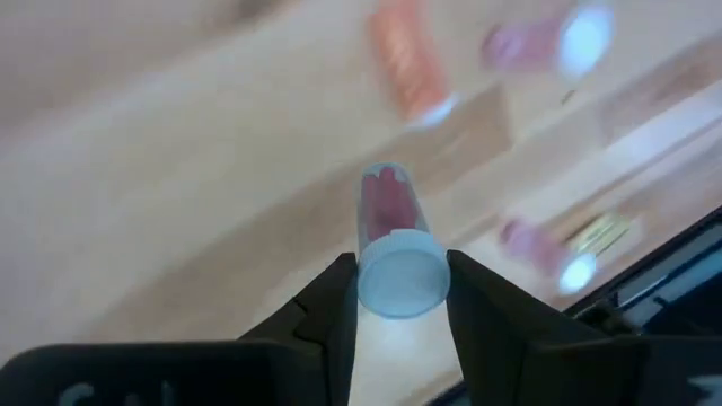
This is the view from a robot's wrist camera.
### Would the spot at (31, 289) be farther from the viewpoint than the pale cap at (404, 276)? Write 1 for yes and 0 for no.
1

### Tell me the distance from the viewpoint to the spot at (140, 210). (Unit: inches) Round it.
7 inches

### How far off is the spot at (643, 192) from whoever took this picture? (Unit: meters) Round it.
0.32 meters

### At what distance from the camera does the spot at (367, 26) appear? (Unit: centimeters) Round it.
19 centimeters

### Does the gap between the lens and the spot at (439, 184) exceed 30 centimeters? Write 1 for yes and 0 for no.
0

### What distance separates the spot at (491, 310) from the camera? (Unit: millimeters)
73 millimeters

